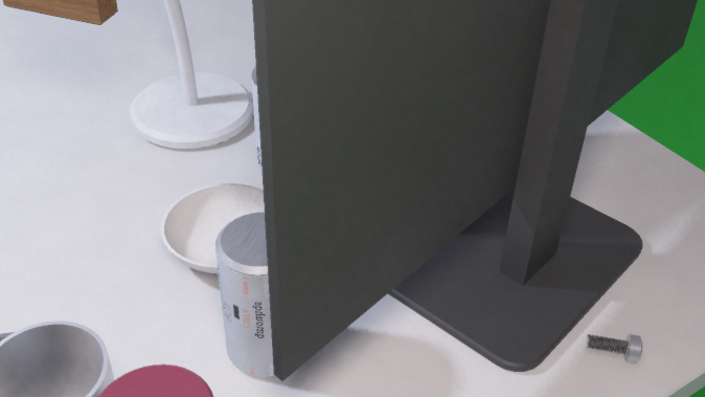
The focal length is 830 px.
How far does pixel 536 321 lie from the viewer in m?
0.698

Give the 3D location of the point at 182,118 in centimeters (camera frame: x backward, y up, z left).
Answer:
(-89.5, 8.6, 18.5)

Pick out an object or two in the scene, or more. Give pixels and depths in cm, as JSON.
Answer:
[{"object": "monitor", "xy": [452, 112], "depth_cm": 53.7}, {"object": "bolt", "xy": [618, 346], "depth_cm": 67.3}, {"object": "mug", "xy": [43, 382], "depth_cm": 59.0}]

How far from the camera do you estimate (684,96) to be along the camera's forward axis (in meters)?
2.597

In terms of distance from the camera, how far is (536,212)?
2.216ft

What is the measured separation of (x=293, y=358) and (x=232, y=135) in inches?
16.38

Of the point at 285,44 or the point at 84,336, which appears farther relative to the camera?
the point at 84,336

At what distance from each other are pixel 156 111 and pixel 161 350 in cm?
32.2

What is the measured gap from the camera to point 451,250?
76.0 cm

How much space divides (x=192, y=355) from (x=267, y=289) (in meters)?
0.124

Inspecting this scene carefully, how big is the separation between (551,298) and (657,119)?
6.412 feet

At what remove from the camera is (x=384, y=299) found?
72.6 cm

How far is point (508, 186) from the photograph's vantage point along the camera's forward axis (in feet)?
2.201

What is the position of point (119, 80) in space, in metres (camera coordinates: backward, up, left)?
(-0.985, 0.142, 0.279)

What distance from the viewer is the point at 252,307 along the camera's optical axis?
1.977 feet

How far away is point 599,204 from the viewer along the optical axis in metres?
0.830
